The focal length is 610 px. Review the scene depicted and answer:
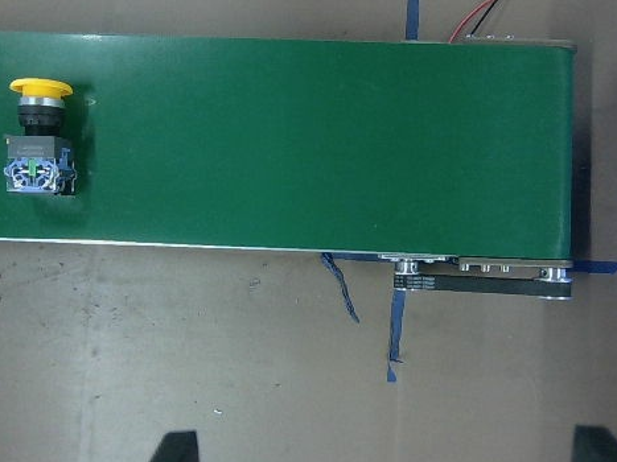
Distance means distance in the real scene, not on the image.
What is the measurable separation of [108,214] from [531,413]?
0.360m

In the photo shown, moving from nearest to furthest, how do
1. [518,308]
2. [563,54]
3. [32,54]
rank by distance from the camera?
[563,54] → [32,54] → [518,308]

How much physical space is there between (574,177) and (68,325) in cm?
42.9

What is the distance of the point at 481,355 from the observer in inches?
19.33

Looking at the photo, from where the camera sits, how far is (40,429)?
0.512 metres

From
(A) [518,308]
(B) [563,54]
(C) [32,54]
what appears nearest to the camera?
(B) [563,54]

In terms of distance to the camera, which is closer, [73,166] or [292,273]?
[73,166]

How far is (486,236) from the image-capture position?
42.2 cm

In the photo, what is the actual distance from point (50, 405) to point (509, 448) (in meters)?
0.372

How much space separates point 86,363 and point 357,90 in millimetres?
309

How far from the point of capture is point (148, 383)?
1.666 feet

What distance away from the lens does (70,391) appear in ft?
1.679

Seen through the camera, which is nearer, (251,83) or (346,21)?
(251,83)

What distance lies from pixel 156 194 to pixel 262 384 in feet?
0.581

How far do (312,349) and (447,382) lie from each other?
0.366 feet

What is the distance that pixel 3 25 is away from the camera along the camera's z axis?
52.3 cm

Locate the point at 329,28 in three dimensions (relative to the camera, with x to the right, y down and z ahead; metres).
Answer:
(0.017, -0.168, 0.505)

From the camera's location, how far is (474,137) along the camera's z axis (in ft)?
1.393

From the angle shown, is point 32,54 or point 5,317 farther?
point 5,317

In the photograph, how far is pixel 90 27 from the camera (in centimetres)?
51.8

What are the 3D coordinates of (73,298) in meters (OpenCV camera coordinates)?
(-0.192, 0.056, 0.513)

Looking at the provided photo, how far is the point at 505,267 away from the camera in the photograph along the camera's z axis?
16.67 inches

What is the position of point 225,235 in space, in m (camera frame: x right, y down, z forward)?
(-0.058, 0.003, 0.434)
